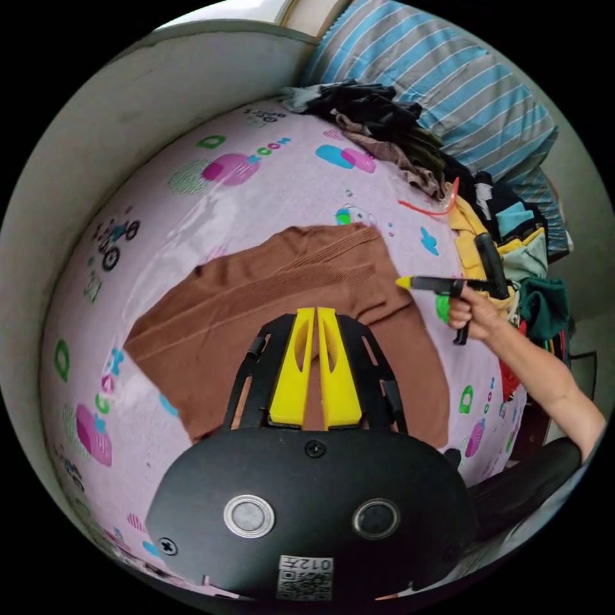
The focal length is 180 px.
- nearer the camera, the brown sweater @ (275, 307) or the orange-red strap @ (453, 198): the brown sweater
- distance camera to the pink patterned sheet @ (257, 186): 33.9 centimetres
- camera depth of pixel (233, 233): 30.2 centimetres
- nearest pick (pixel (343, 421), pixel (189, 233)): pixel (343, 421)
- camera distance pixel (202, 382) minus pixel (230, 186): -8.7 centimetres
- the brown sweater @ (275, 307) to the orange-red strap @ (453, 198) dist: 78.2 centimetres
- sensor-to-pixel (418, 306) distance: 38.8 centimetres
